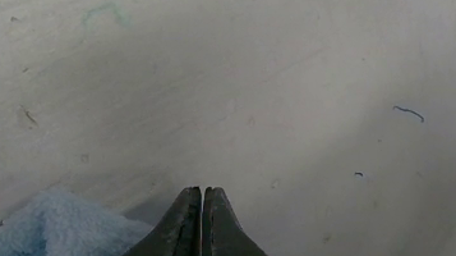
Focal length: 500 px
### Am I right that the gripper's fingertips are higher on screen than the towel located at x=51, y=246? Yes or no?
Yes

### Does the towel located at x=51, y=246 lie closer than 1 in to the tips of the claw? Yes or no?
No

